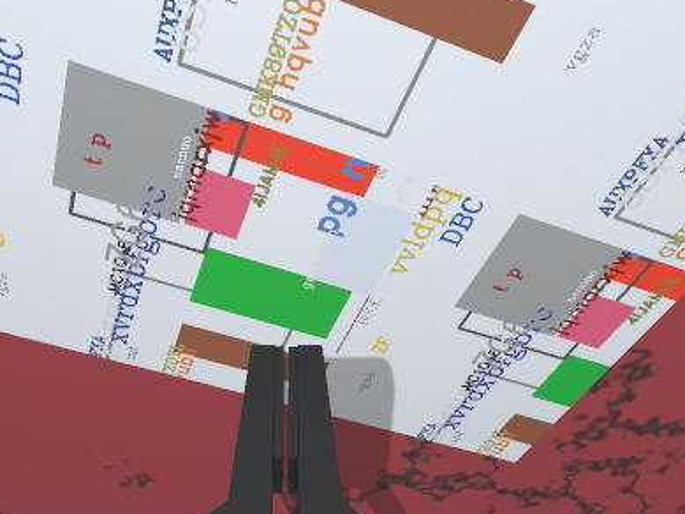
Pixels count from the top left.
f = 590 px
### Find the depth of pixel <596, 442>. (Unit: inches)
10.9

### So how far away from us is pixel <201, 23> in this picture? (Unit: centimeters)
15.6

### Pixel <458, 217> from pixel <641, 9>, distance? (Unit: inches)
3.0

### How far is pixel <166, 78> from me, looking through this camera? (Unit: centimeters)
16.4

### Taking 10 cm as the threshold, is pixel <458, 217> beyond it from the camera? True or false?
True.

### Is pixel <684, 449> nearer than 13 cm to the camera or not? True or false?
False.

